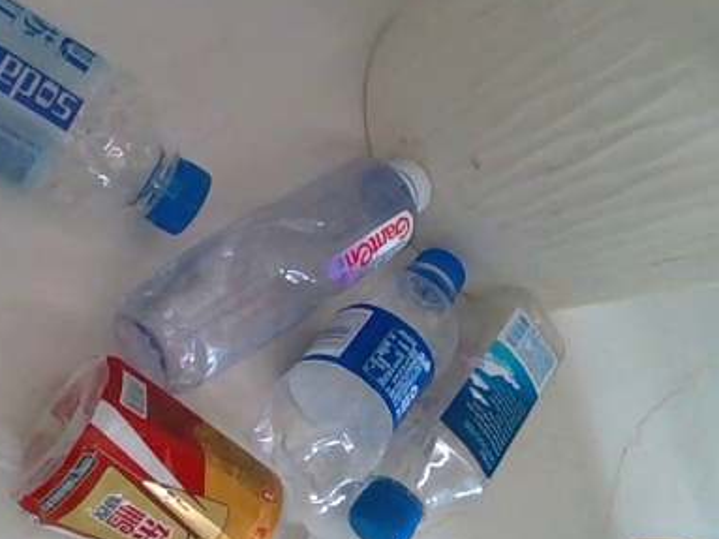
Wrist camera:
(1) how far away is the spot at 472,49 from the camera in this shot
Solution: ~36.6 cm
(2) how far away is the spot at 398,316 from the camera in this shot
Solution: ~35.4 cm
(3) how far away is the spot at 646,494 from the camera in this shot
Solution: ~51.2 cm
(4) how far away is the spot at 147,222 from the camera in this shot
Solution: ~34.1 cm
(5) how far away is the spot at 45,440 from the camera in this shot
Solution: ~26.3 cm
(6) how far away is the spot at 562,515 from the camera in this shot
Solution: ~45.9 cm
